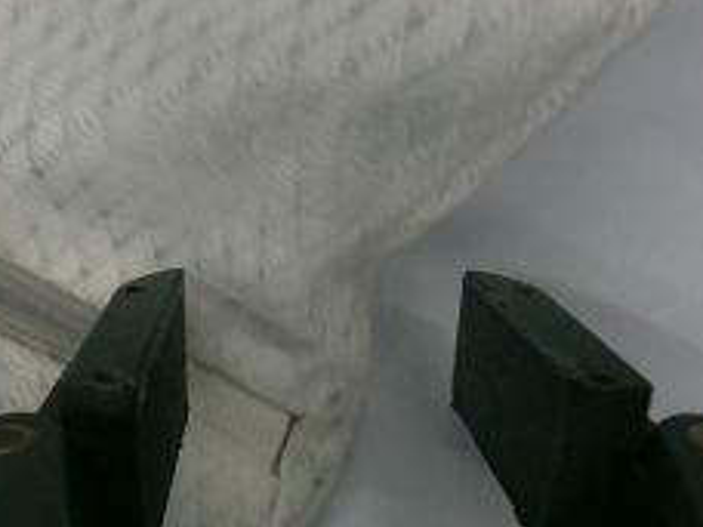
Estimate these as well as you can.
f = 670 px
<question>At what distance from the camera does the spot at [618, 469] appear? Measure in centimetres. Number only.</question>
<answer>7</answer>
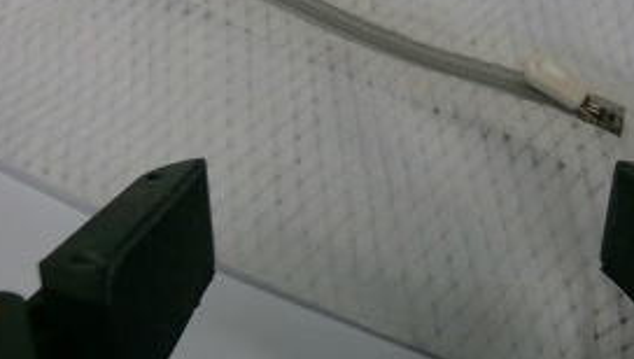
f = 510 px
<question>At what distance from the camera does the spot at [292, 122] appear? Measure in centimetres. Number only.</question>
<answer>16</answer>
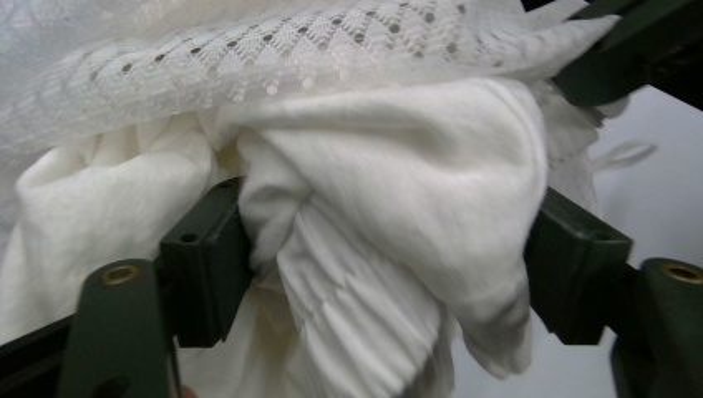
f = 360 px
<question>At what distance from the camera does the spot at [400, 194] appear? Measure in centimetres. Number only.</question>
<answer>6</answer>
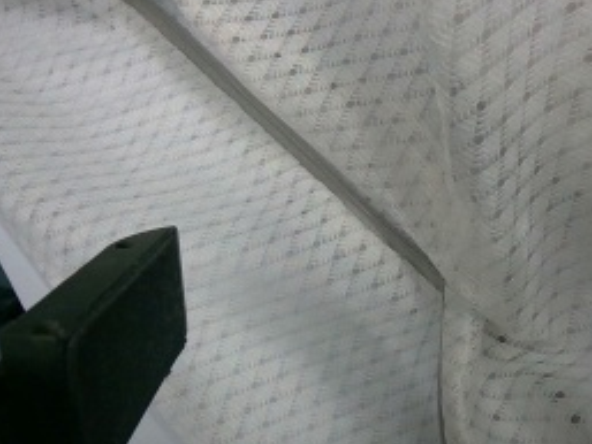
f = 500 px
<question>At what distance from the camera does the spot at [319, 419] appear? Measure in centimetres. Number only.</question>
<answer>15</answer>
